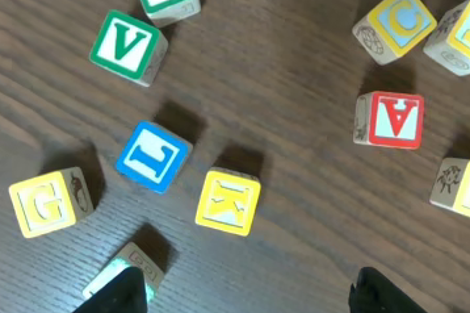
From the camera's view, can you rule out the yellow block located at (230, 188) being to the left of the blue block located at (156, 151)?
Yes

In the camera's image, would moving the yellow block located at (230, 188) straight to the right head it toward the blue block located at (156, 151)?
No

